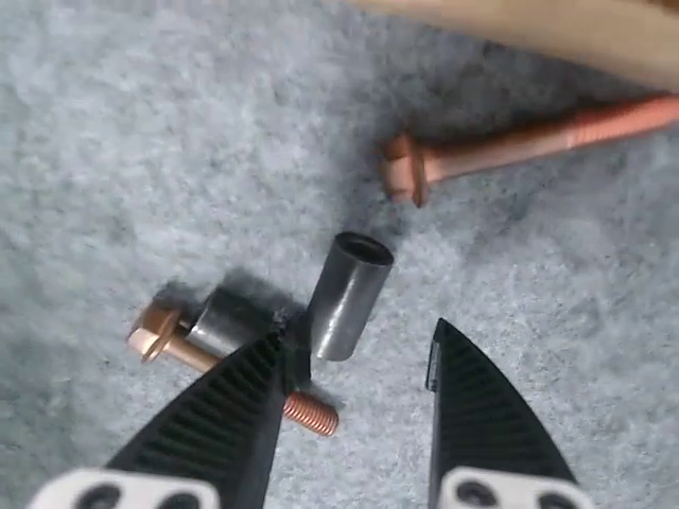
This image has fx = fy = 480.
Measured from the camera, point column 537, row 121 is 0.125 metres away.
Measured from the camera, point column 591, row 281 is 0.148 metres away.
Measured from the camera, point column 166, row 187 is 0.136 metres away.
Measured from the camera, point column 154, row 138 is 0.130 metres away.
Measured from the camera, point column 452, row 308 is 0.152 metres away.
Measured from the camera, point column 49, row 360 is 0.162 metres away.
